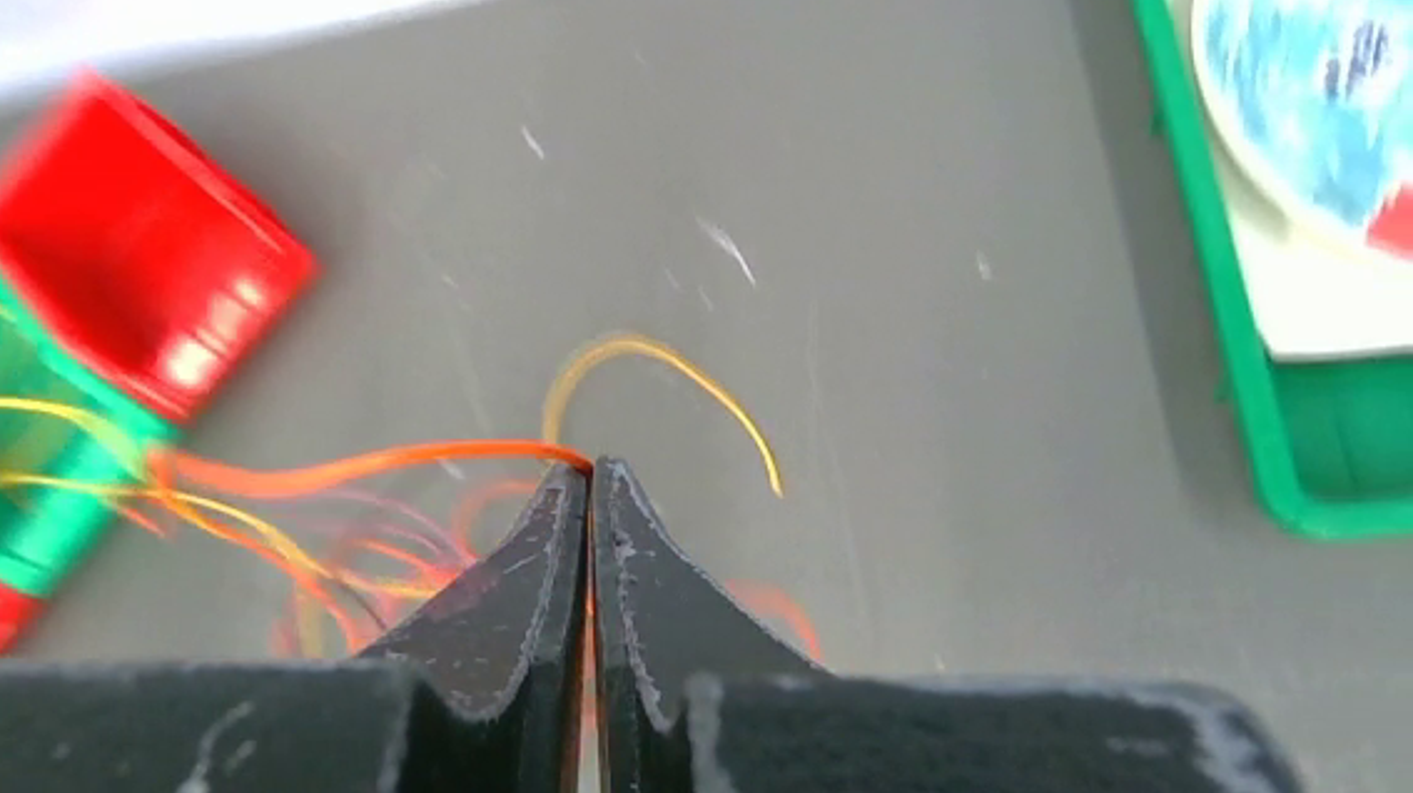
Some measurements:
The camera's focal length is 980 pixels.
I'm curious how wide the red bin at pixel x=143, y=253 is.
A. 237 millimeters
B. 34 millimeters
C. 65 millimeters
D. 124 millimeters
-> D
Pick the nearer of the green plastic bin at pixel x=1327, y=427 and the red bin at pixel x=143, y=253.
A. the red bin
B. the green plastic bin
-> B
